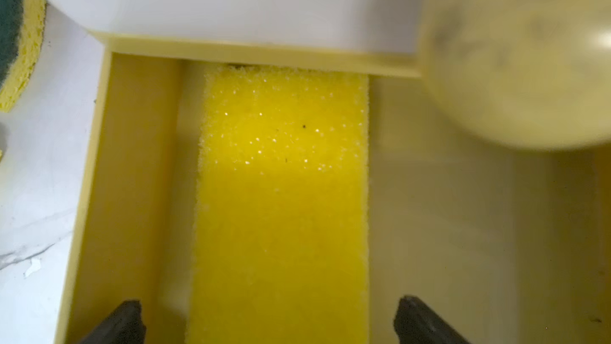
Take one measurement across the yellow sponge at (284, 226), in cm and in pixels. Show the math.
Physical size ≈ 8.7 cm
Edge pixels: (178, 225), (367, 228)
Size in the image = √((367 − 178)² + (228 − 225)²) = 189 px
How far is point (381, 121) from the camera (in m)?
0.14
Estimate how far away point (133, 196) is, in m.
0.11
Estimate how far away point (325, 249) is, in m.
0.11
